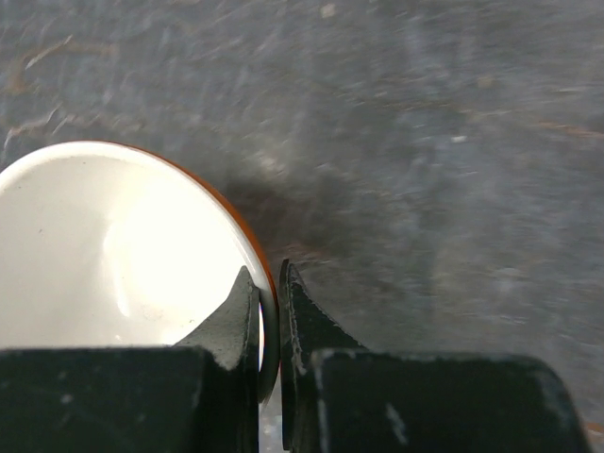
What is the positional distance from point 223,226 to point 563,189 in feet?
0.43

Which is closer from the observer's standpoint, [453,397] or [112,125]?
[453,397]

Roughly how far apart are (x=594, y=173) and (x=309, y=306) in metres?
0.13

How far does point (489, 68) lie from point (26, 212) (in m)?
0.18

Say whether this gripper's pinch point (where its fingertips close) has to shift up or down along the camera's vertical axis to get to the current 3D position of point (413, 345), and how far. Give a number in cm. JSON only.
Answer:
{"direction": "down", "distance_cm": 3.4}

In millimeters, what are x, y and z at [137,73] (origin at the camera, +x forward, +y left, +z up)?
(203, 84, 78)

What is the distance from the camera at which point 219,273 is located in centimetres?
16.4

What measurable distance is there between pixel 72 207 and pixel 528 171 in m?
0.18

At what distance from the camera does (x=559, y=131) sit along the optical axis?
162 millimetres

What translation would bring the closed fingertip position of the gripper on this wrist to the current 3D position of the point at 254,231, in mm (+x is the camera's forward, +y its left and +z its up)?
(43, 12, 15)

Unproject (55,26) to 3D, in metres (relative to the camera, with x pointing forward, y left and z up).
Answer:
(0.214, 0.135, 0.110)

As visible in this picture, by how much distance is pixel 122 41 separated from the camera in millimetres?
205

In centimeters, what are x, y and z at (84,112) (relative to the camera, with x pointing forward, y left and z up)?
(21.1, 11.7, 6.1)

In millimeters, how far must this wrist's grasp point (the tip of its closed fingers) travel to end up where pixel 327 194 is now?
51

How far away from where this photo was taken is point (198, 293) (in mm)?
170

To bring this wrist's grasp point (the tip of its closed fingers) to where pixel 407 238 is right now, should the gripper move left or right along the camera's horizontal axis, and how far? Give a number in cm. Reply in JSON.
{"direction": "right", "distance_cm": 5.5}

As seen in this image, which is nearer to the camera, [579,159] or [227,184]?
[579,159]

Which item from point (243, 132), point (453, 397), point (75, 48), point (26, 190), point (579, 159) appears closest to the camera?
point (453, 397)

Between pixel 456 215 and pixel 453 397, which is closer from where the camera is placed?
pixel 453 397

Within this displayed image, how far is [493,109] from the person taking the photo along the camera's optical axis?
6.55 inches

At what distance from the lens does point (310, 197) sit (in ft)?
0.61

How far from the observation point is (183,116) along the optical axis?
198 mm

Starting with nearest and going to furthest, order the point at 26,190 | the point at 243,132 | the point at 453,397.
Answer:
the point at 453,397 → the point at 26,190 → the point at 243,132

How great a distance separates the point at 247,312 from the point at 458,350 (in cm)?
11.3

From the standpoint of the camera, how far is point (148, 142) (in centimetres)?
20.3

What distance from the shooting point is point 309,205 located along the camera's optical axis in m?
0.18

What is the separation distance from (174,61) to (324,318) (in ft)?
0.53
